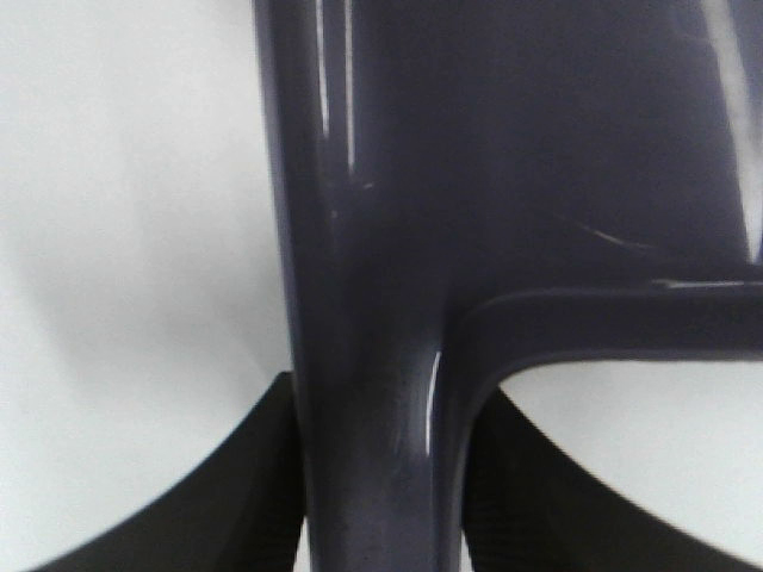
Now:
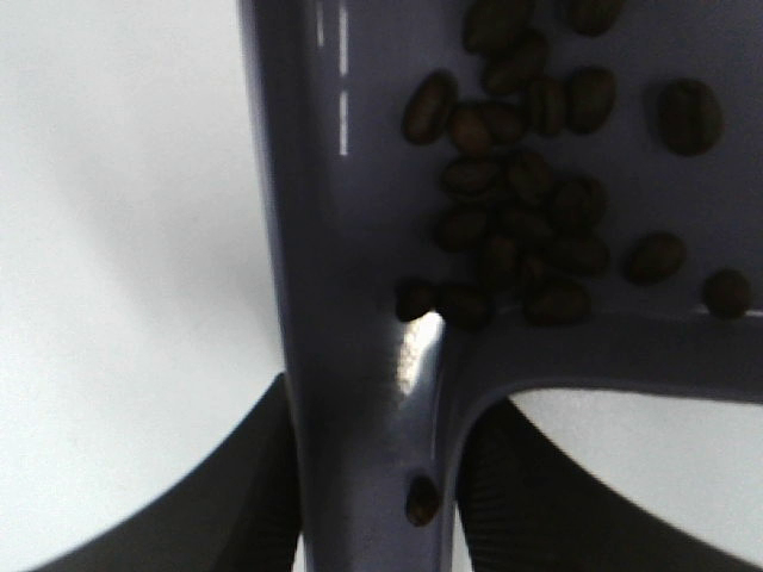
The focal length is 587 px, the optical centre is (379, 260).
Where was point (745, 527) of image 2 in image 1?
[697, 480]
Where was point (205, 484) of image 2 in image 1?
on the gripper
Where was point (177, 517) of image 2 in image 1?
on the gripper
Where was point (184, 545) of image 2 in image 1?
on the gripper
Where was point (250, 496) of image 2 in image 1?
on the gripper
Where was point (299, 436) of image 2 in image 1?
on the gripper
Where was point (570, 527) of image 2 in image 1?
on the gripper
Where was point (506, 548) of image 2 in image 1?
on the gripper
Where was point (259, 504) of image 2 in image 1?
on the gripper
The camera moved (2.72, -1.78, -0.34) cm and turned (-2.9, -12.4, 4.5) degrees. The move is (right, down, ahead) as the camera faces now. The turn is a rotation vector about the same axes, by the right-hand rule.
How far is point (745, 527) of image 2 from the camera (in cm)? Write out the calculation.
Same point in image 1: (697, 480)
Lens distortion: small
With the camera's turn undone = (697, 480) rotated by (2.9, 12.4, -4.5) degrees = (897, 445)
Parallax in x = 897 − 745 = 152 px
Pixels from centre = 897 − 379 = 518 px
Depth = (focal length × move right − pixels from centre × move ahead) ÷ parallax = (587 × 2.72 − 518 × (-0.34)) ÷ 152 = (1596.64 − (-176.12)) ÷ 152 = 1772.76 ÷ 152 = 11.7 cm
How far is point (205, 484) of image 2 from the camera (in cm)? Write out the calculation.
Same point in image 1: it moves with the camera, so can't triangulate
Depth ≈ 7.8 cm
